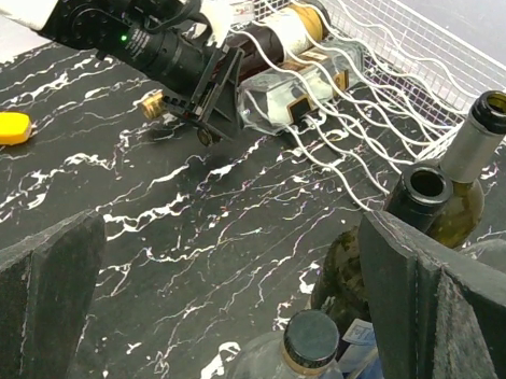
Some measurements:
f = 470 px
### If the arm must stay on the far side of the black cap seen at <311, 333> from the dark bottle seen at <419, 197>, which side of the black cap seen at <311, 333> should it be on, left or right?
left

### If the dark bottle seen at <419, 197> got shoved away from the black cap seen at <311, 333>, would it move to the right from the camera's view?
yes

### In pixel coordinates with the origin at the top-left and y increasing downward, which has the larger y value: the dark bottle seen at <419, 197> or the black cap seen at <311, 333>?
the black cap

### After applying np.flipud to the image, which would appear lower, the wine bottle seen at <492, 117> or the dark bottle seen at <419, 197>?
the wine bottle

